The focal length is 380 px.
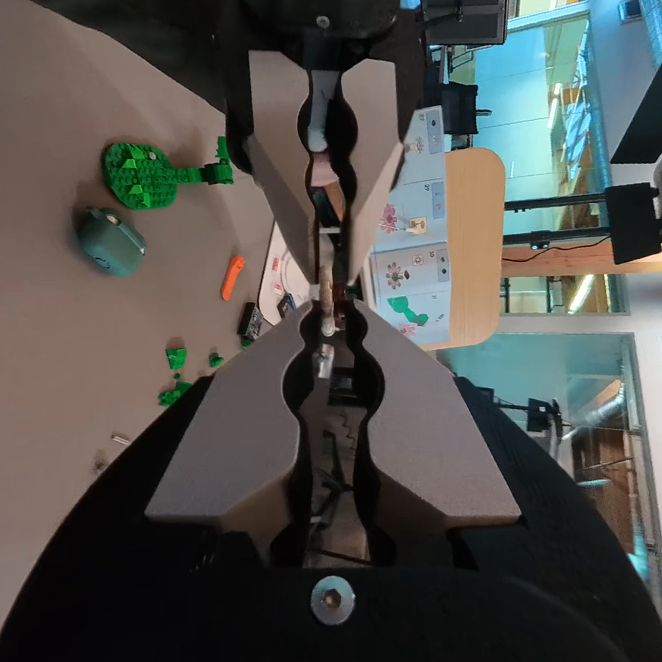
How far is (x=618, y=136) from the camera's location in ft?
14.423

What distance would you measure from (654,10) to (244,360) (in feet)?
20.057

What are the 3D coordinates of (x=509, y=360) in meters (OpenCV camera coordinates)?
(1.962, 0.334, 4.102)

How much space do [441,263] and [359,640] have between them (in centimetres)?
61.6

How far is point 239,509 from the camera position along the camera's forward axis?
2.56 inches

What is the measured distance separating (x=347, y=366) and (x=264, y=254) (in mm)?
2476

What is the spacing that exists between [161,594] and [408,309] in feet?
2.111

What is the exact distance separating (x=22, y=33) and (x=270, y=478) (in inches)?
16.51

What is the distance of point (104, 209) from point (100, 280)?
6.7 centimetres

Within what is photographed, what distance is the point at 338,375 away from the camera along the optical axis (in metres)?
2.363

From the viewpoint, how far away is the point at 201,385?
3.69 inches

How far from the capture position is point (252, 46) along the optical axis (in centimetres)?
16.3

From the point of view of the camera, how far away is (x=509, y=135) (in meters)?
4.967

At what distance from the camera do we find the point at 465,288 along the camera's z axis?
0.651 metres

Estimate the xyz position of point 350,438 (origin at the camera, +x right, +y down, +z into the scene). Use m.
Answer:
(0.175, 0.939, 3.268)

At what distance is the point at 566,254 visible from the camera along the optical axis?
2.726 m

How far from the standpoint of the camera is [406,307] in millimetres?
667

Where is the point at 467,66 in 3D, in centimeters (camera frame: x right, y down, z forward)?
(180.6, -345.0, 500.6)
